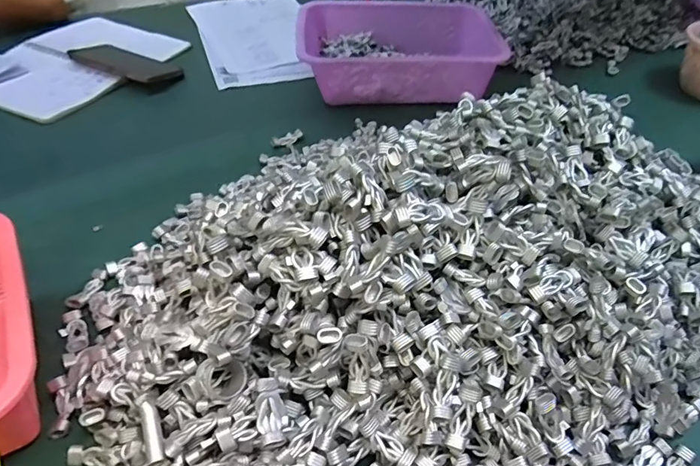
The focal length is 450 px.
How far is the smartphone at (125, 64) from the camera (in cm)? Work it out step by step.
Opposite edges: (75, 50), (176, 81)
True size parallel to the image plane ≈ 16.2 cm
Size in pixels = √((176 − 75)² + (81 − 50)²) = 106 px
Depth = focal length × true size ÷ size in pixels = 450 × 16.2 ÷ 106 = 68.8 cm
